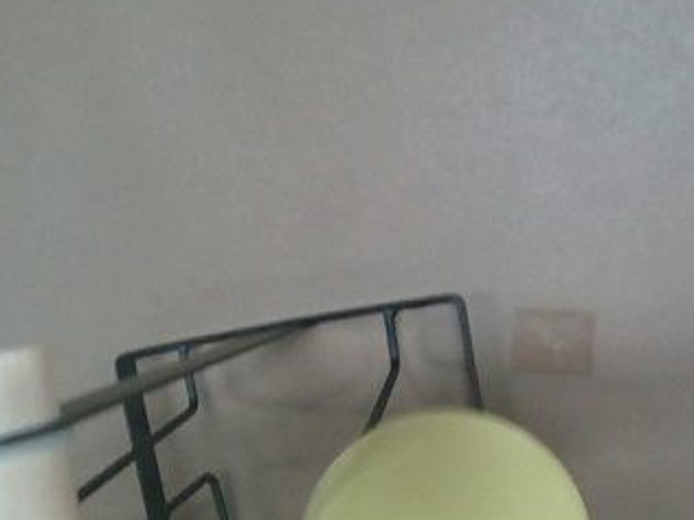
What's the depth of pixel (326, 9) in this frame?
~0.317 m

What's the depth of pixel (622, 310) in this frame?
~0.295 m

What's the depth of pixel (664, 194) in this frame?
~0.291 m

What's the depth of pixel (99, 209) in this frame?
~0.340 m

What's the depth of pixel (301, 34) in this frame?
~0.320 m

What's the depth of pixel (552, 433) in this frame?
~0.302 m

